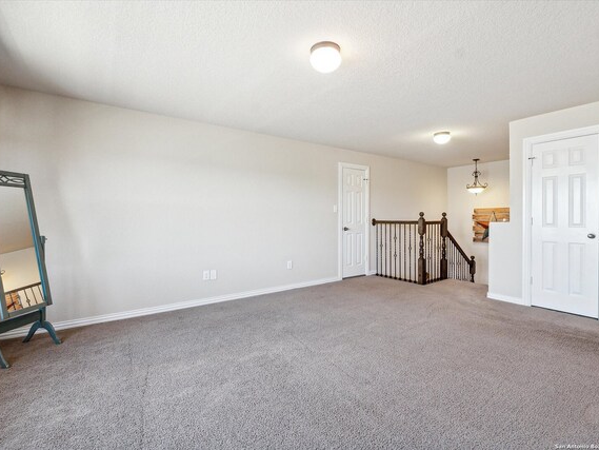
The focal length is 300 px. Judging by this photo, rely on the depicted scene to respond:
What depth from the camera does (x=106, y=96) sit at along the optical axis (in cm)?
302

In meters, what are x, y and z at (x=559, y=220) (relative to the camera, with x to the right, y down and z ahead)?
(2.99, -0.05, 3.31)

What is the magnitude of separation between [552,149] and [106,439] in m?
4.73

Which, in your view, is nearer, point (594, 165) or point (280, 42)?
point (280, 42)

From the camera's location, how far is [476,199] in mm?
6485

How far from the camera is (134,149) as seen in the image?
11.2 feet

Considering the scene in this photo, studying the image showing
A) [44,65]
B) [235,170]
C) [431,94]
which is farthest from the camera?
[235,170]

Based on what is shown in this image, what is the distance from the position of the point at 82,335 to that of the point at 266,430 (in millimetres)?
2290

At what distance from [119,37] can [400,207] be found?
5334mm

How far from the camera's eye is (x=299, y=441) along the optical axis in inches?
57.5

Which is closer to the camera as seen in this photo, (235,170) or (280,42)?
(280,42)

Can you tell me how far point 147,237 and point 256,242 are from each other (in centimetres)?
137

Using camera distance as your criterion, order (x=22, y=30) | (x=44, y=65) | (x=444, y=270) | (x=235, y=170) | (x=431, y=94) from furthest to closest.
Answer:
(x=444, y=270) > (x=235, y=170) > (x=431, y=94) > (x=44, y=65) > (x=22, y=30)

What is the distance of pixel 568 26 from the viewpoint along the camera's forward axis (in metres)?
1.85

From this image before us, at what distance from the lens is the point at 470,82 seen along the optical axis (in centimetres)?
264

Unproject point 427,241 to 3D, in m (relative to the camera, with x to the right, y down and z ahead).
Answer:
(2.35, 0.31, 5.33)

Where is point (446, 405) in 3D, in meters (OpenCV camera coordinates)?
(0.86, 1.04, 1.69)

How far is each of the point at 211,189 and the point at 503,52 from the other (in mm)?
3270

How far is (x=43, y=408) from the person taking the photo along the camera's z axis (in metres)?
1.77

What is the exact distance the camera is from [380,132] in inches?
166

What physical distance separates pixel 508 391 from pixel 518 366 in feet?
1.40

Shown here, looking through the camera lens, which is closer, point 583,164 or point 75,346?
point 75,346

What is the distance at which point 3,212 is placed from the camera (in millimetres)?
2582
